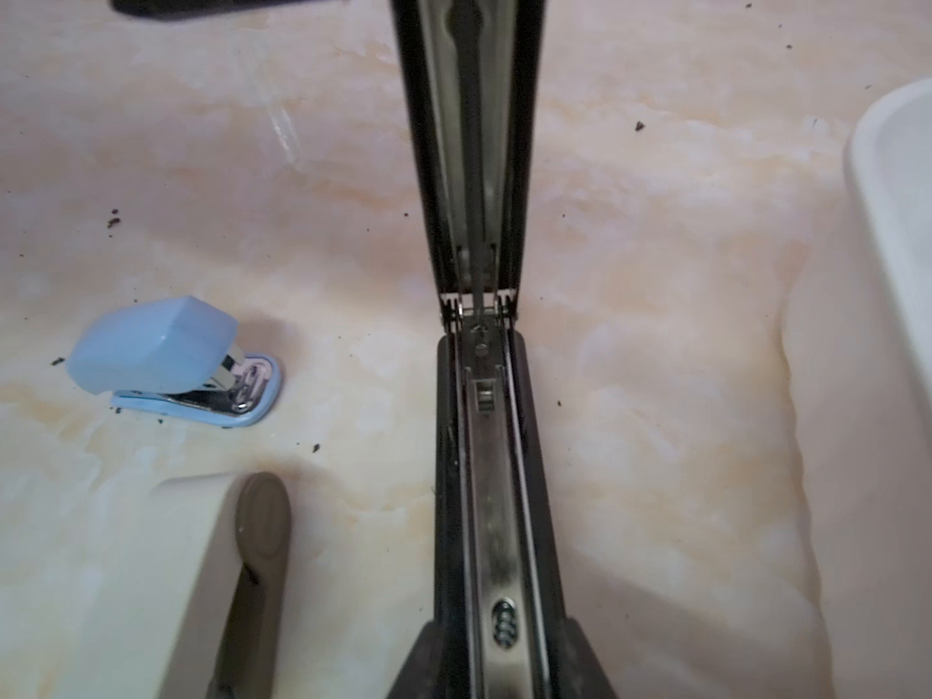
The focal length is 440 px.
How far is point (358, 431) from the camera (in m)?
0.152
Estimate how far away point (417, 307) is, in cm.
17.8
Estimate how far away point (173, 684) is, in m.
0.088
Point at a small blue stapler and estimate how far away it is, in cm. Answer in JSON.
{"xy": [157, 353], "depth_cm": 12.4}
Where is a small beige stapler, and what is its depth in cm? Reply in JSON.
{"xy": [166, 682], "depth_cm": 8.7}
